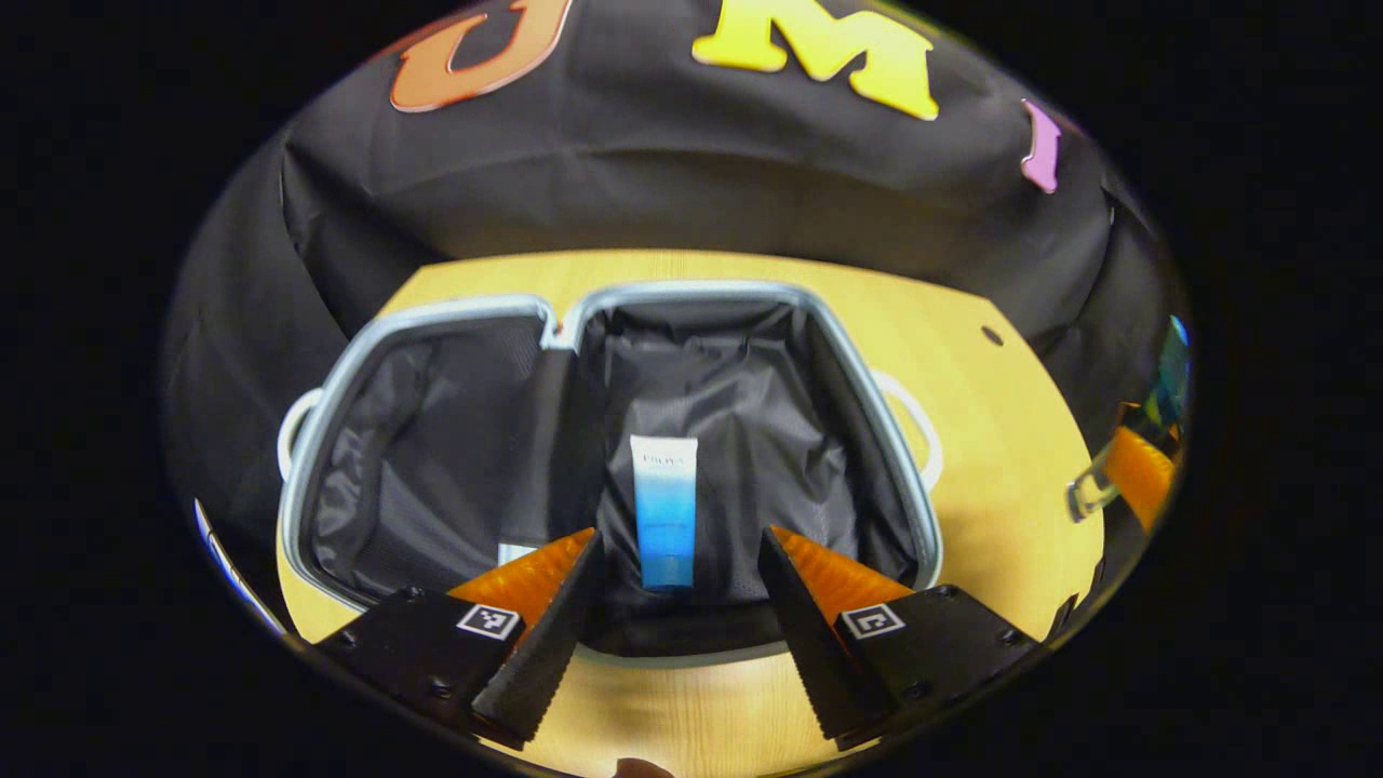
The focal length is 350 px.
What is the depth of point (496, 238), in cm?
40.9
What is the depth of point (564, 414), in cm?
20.4
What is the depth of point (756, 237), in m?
0.447
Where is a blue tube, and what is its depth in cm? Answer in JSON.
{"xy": [663, 508], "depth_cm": 20.7}
